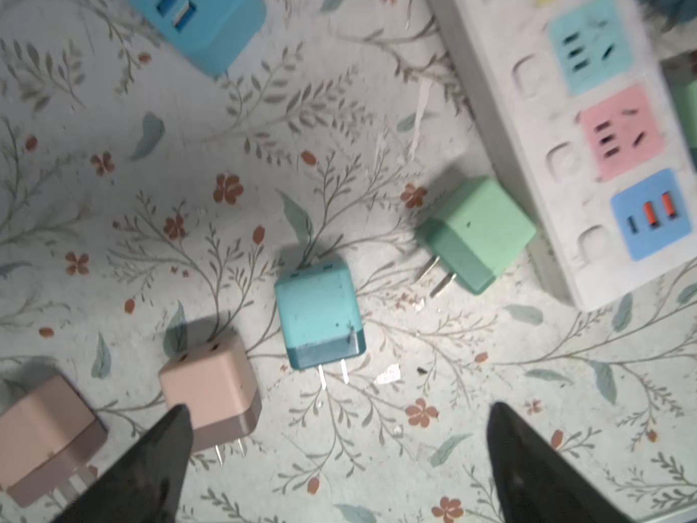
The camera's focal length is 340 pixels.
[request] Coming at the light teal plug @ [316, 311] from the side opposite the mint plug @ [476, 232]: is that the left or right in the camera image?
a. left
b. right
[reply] a
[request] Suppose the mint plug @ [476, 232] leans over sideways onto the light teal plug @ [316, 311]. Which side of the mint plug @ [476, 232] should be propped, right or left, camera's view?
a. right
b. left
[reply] b
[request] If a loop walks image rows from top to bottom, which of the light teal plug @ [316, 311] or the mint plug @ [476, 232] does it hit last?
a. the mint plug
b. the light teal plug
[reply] b
